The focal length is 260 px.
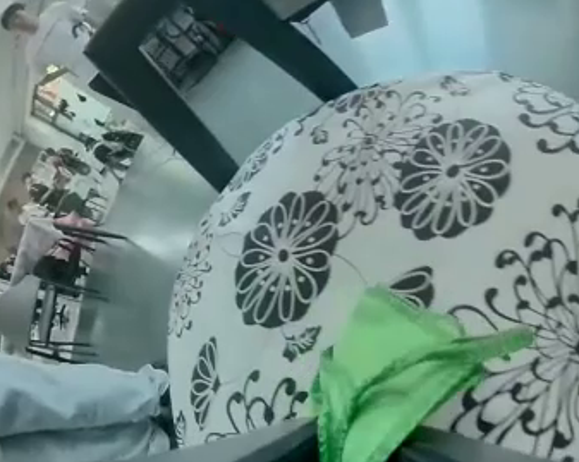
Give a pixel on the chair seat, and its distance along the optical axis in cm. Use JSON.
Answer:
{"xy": [485, 182], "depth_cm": 12.3}

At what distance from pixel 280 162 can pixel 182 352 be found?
187mm

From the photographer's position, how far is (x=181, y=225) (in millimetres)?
1445

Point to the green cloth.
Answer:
(382, 370)

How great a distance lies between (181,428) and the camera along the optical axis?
0.177m

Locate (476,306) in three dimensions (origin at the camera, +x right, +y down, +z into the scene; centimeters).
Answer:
(9.3, 3.5, 10.3)

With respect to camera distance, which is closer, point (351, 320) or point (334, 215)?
point (351, 320)

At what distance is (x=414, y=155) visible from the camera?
154mm

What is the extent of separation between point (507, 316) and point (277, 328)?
0.455 ft

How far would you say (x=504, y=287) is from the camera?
0.099m

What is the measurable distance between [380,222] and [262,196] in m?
0.107

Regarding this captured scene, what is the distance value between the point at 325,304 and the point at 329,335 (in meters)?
0.020

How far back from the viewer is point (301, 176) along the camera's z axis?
0.675ft

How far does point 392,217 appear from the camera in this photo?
0.150 m

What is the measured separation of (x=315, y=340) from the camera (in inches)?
5.76

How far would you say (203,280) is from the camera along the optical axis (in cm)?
22.6

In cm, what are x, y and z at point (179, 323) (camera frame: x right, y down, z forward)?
(-10.5, 8.2, 22.7)

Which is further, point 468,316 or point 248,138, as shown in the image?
point 248,138

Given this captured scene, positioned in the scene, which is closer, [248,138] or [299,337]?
[299,337]
